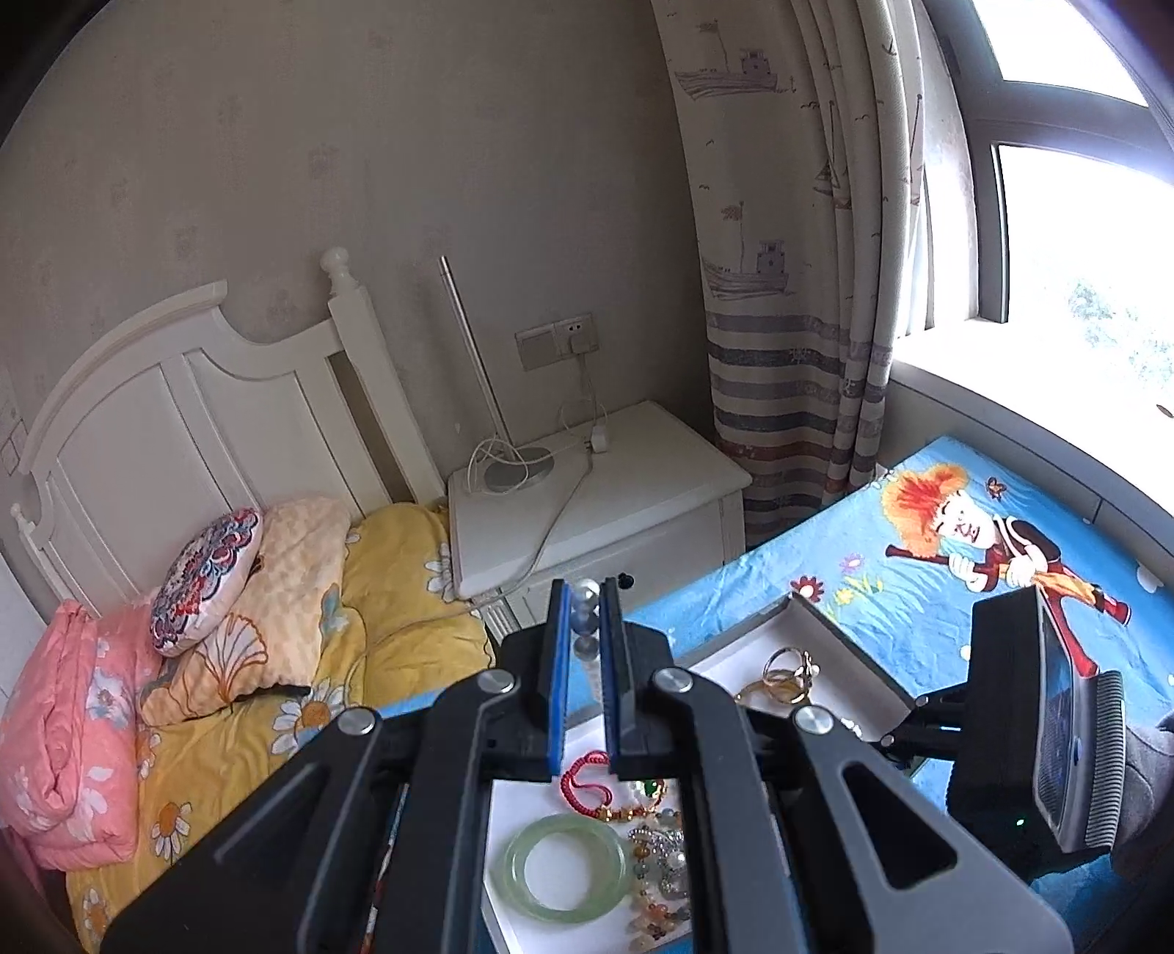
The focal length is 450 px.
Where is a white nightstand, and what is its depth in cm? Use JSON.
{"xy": [654, 514], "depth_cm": 72.1}
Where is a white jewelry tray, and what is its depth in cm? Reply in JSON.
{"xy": [853, 687], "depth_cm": 25.3}
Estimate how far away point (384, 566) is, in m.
0.761
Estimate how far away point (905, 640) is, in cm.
27.1
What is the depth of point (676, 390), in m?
1.078
